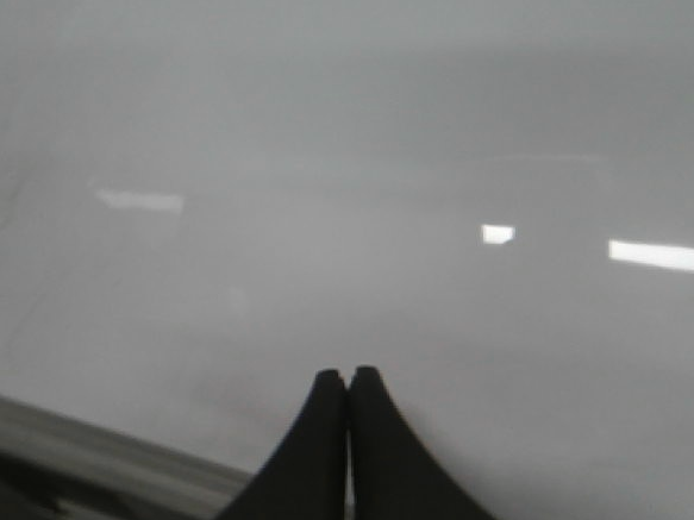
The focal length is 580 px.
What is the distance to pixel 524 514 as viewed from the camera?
0.166m

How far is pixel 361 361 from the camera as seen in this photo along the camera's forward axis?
0.181 m

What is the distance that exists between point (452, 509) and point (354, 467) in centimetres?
2.4

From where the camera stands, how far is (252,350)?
19.0 centimetres

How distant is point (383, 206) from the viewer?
0.615ft

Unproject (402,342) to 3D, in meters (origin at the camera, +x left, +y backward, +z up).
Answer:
(-0.017, -0.178, -0.025)

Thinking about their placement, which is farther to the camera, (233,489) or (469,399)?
(233,489)

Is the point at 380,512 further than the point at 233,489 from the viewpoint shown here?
No

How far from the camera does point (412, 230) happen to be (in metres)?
0.183

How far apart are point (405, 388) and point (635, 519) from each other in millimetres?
70

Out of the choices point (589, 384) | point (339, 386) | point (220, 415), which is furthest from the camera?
point (220, 415)

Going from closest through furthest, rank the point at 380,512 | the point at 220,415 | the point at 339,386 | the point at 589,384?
the point at 380,512 < the point at 339,386 < the point at 589,384 < the point at 220,415

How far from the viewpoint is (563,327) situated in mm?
170

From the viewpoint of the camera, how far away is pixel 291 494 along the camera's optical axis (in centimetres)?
7.2

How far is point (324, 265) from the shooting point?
18.9 centimetres

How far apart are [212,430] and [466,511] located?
0.137m

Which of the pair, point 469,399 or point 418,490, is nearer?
point 418,490

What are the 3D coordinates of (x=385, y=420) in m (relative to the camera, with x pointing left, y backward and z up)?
(-0.006, -0.091, -0.025)

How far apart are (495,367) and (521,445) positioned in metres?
0.023

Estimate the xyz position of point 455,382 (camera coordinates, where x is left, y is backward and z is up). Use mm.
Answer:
(-32, -174, -36)

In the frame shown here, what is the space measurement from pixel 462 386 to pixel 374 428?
0.091 m

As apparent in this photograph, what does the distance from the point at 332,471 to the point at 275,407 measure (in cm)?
11.0

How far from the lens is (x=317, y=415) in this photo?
0.306ft
